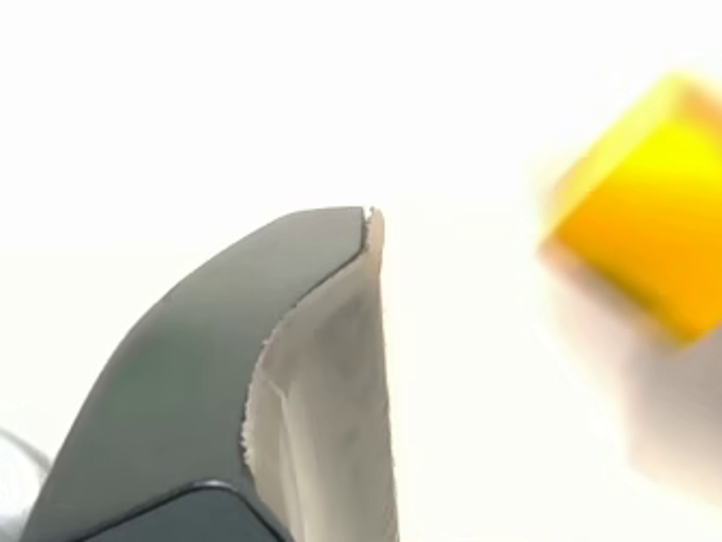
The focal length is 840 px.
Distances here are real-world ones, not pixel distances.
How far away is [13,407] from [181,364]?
0.28 meters

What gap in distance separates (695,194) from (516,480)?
128 mm

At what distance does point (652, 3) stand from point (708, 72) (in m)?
0.02

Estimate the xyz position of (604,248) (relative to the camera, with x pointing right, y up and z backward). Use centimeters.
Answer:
(5.2, 0.5, -17.8)

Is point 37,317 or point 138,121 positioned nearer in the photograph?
point 138,121

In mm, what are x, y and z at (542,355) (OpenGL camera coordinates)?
(53, -25, -242)

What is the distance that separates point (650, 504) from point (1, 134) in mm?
235

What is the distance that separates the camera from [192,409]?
0.08m

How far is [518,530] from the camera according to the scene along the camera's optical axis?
275 mm

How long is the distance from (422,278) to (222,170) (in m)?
0.07

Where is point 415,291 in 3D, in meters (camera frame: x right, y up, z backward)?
(0.016, -0.006, -0.247)

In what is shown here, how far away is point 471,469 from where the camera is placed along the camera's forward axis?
0.886 feet

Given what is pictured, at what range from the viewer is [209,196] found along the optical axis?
0.837 feet

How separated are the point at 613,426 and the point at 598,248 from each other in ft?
0.29

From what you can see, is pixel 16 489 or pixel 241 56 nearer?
pixel 241 56

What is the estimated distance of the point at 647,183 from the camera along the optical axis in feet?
0.56

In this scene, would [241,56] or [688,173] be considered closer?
[688,173]

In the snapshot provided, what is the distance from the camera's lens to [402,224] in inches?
9.37

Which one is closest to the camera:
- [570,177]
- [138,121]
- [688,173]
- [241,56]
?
[688,173]

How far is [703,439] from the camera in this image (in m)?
0.24

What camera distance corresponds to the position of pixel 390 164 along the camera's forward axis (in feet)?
0.76

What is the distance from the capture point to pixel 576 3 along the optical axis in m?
0.20

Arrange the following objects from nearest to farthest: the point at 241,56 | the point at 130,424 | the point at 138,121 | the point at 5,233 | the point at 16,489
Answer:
1. the point at 130,424
2. the point at 241,56
3. the point at 138,121
4. the point at 5,233
5. the point at 16,489
